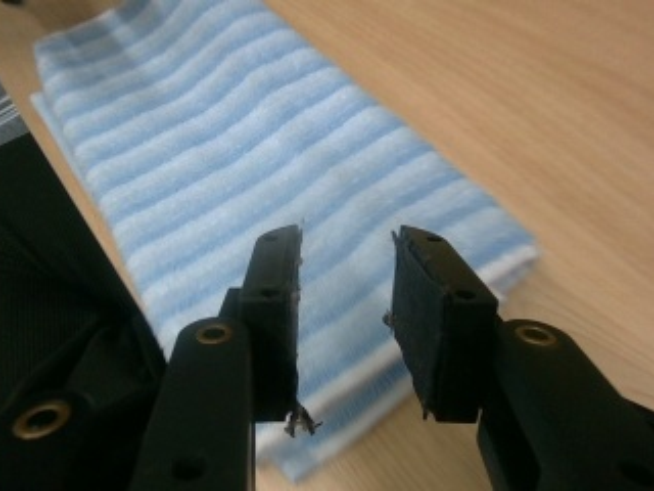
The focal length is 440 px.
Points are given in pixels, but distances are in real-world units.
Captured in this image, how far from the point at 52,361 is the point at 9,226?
110 millimetres

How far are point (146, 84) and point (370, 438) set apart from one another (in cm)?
22.5

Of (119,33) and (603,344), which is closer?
(603,344)

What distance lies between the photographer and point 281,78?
242 mm

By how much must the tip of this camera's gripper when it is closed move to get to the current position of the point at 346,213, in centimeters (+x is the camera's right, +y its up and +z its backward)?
(0.6, 2.3, -8.9)

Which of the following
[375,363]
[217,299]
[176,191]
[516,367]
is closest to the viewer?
[516,367]

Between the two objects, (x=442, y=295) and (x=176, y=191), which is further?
(x=176, y=191)

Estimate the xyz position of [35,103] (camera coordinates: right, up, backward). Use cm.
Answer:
(-17.3, 8.5, -25.3)

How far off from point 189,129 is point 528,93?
0.18 m

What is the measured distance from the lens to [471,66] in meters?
0.24

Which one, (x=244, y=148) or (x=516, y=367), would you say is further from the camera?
(x=244, y=148)

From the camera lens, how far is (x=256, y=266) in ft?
0.29

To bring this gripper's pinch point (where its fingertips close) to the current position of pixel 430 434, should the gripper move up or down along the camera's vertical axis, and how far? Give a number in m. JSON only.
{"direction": "down", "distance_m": 0.061}

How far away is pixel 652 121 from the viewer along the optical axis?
217mm

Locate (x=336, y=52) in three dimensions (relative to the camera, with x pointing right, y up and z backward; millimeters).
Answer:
(5, 111, -256)

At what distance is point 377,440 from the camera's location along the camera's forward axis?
165 millimetres

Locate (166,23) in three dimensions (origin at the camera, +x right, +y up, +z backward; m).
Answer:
(-0.101, 0.139, -0.272)

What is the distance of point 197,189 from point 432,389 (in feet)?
0.55

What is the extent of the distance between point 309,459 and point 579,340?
113 millimetres

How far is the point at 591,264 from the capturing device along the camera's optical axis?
7.42 inches

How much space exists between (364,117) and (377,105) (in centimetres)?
1.1

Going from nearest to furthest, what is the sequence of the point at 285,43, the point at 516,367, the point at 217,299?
1. the point at 516,367
2. the point at 217,299
3. the point at 285,43

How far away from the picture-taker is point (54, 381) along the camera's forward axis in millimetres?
210

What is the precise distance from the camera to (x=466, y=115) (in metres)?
0.23

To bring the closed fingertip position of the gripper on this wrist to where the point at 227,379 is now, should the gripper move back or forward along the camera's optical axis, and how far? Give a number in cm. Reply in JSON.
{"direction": "back", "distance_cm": 5.0}

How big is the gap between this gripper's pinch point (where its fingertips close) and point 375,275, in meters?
0.07

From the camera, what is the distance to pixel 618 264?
7.39 inches
